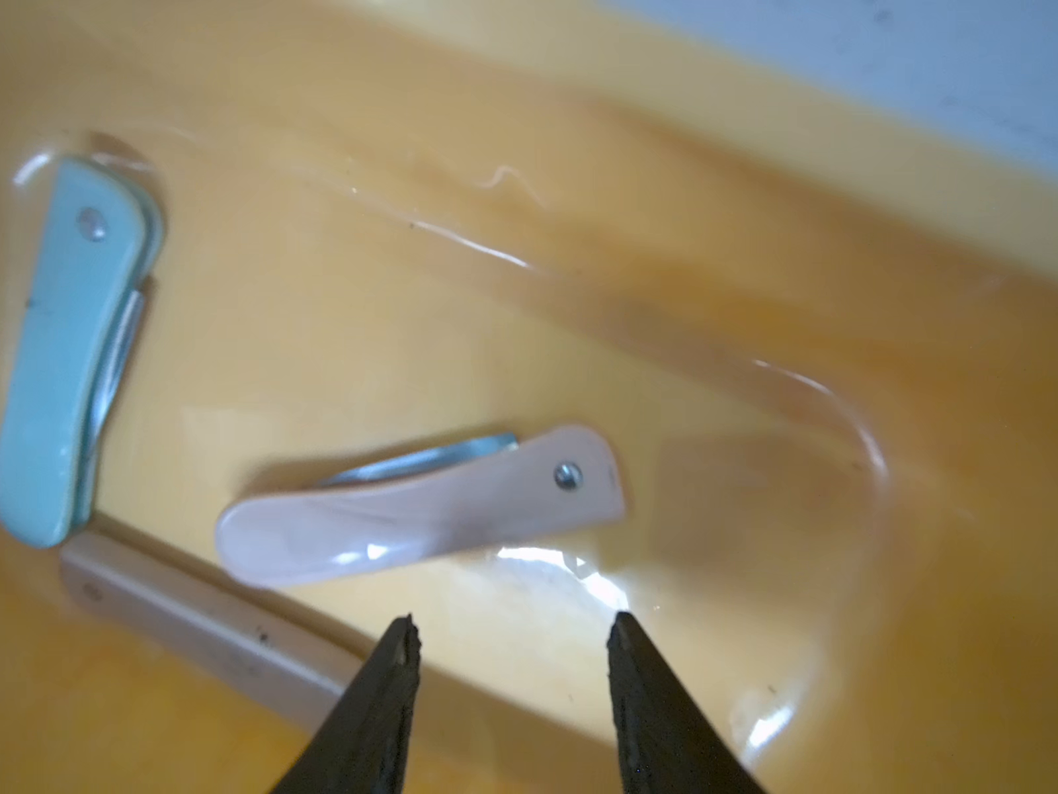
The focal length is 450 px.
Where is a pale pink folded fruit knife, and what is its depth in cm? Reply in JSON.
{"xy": [420, 509], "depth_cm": 10.9}
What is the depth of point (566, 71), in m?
0.089
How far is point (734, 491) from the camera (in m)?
0.102
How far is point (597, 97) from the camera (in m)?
0.089
